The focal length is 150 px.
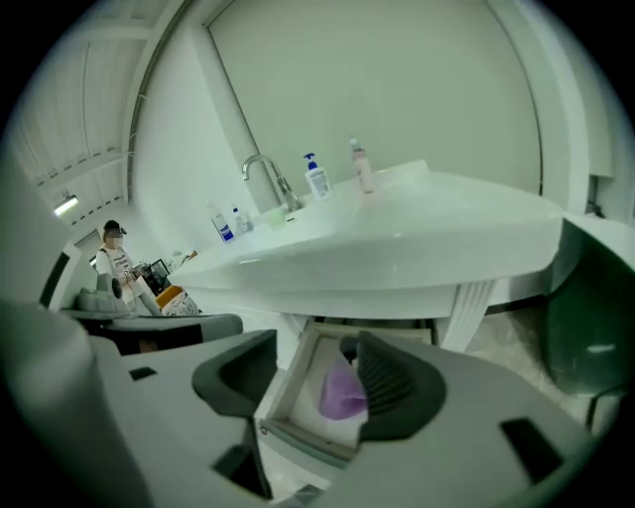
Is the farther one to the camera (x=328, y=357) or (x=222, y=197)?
(x=222, y=197)

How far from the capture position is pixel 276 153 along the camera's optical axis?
0.720 m

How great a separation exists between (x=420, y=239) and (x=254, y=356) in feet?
0.402

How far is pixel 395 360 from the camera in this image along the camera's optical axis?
5.0cm

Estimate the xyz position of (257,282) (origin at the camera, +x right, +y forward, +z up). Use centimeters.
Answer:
(-7.9, 18.3, -3.3)

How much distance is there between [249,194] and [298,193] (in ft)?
0.879

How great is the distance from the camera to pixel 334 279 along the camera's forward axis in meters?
0.132

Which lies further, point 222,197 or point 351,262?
point 222,197

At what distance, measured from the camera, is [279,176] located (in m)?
0.525

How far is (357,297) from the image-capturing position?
18.6 centimetres

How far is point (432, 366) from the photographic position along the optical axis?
0.130 feet

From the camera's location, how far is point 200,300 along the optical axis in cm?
50.4

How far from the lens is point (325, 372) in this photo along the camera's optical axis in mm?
274

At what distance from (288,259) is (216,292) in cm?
35.6

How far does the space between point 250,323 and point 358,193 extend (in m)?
0.538

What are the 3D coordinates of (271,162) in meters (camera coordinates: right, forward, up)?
(-0.180, 0.496, 0.355)

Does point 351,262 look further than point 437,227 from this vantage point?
Yes

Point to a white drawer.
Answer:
[297,435]
